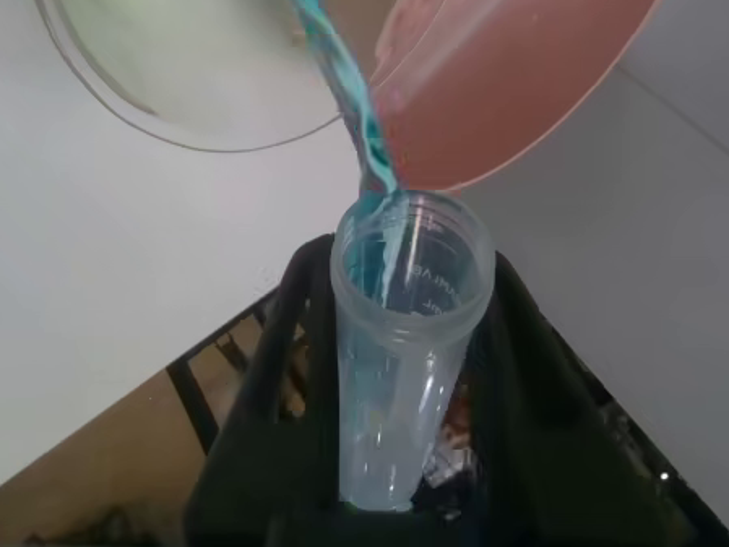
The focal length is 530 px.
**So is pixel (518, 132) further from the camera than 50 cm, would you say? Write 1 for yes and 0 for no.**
0

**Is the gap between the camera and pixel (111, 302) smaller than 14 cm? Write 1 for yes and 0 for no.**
0

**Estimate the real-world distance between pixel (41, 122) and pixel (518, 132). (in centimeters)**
About 21.6 cm

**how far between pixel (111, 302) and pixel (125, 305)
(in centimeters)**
About 1.0 cm

